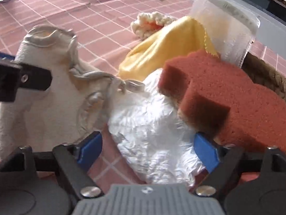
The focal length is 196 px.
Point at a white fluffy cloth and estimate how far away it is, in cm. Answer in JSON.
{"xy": [152, 121], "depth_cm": 14.5}
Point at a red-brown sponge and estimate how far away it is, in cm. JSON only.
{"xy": [225, 101], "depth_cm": 12.9}
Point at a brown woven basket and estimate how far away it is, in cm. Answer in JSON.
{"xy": [279, 79], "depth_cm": 23.0}
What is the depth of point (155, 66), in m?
0.20
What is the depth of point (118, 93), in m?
0.17
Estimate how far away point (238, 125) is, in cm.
11.4
